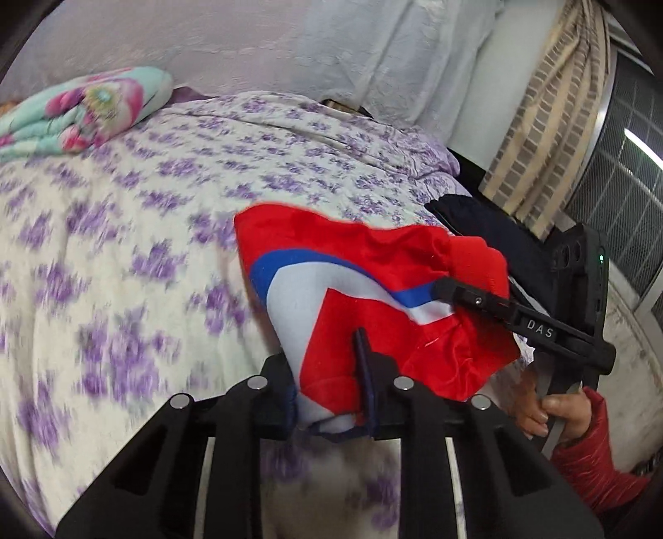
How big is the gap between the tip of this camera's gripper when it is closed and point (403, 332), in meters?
0.053

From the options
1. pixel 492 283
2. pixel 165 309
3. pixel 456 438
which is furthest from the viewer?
pixel 492 283

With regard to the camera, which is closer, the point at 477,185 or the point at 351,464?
the point at 351,464

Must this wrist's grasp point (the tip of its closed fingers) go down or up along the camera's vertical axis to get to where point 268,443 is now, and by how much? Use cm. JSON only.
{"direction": "down", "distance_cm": 5.7}

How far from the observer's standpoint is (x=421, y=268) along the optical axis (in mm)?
203

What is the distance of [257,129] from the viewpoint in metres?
0.540

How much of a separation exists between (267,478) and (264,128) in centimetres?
67.0

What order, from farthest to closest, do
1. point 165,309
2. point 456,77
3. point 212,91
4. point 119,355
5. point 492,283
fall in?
point 456,77 → point 212,91 → point 492,283 → point 165,309 → point 119,355

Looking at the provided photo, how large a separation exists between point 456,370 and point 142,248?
0.271 meters

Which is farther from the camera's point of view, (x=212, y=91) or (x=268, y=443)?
(x=212, y=91)

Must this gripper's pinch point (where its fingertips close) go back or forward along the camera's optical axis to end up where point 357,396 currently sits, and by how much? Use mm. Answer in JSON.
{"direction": "back", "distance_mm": 43}

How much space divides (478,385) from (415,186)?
0.625 meters

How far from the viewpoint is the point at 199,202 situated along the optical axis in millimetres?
260

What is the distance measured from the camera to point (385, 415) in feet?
0.220

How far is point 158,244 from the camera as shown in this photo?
0.193 metres

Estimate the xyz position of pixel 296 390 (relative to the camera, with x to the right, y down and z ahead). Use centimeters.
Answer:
(-1.1, 4.2, 8.3)

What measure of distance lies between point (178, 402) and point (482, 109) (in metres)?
1.205

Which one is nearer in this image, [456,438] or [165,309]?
[456,438]

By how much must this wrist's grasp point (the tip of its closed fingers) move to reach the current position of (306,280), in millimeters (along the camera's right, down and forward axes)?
(-10, -31, -12)

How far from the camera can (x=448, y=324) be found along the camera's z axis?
17.7 cm

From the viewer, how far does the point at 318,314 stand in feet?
0.353

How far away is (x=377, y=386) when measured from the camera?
0.258 ft

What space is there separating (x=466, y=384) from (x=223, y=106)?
2.485 ft

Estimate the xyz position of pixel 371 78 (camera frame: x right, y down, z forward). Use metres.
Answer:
(0.134, -0.610, 0.627)

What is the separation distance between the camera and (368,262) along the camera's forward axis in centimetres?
20.3

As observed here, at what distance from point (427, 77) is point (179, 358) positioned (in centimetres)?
104.4

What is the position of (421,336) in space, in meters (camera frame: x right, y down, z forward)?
(0.065, 0.046, 0.167)
